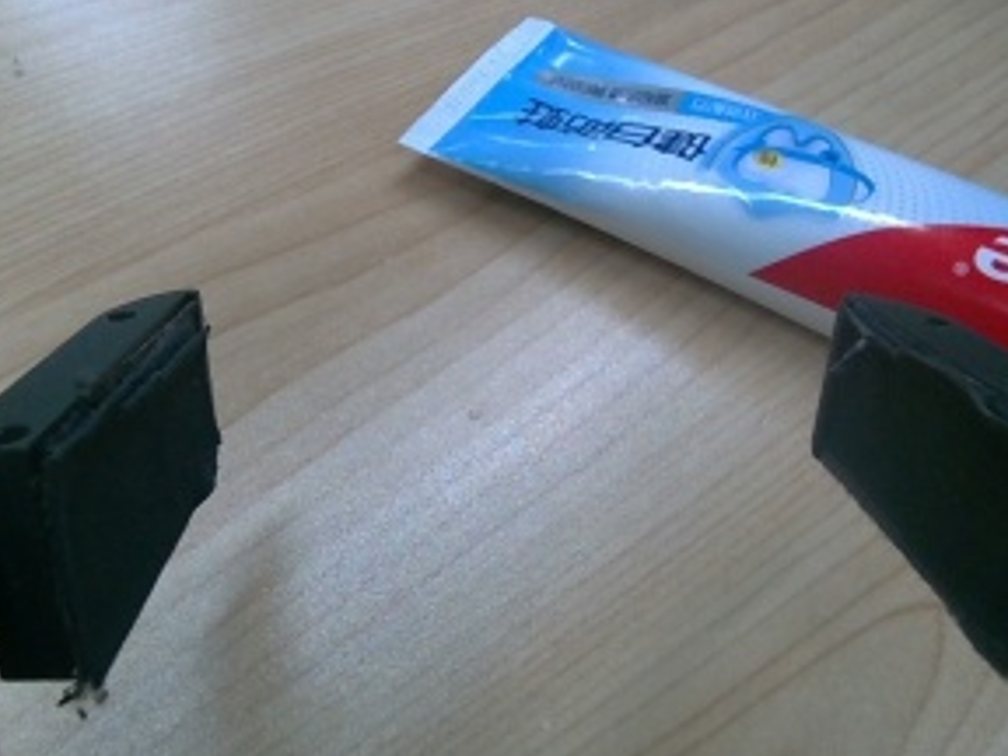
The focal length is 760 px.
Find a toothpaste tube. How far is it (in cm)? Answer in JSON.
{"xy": [775, 204], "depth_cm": 14.3}
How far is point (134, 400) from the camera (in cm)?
7.9
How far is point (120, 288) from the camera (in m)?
0.151
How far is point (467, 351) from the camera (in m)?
0.150
